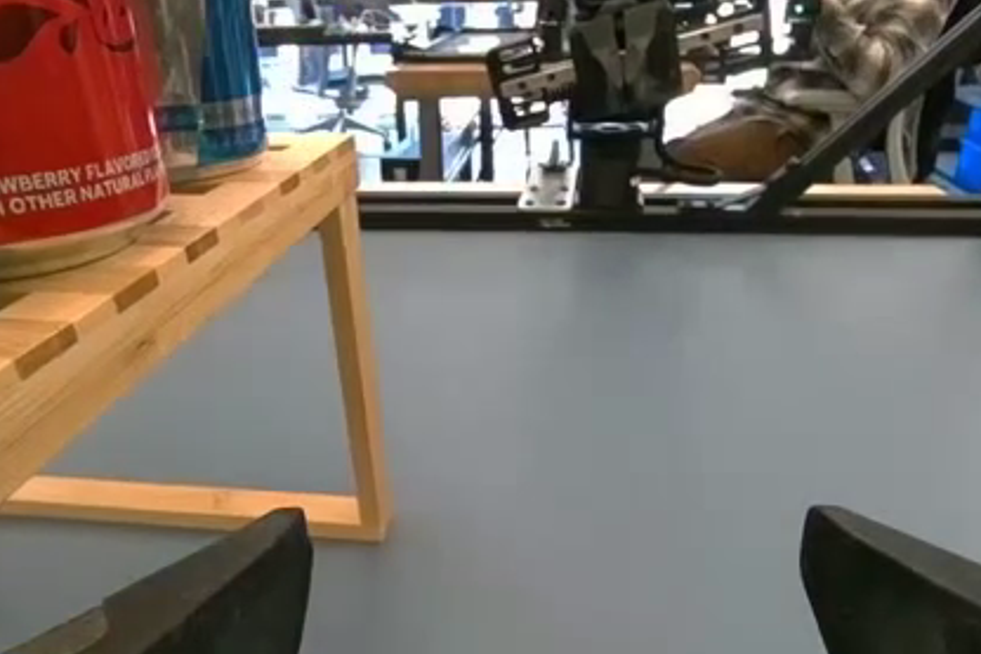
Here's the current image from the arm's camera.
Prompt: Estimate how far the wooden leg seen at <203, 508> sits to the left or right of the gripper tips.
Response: Left by 13.4 cm.

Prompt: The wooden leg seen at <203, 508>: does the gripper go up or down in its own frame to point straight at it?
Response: Down.

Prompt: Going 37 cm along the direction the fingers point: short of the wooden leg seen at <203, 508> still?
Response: No.

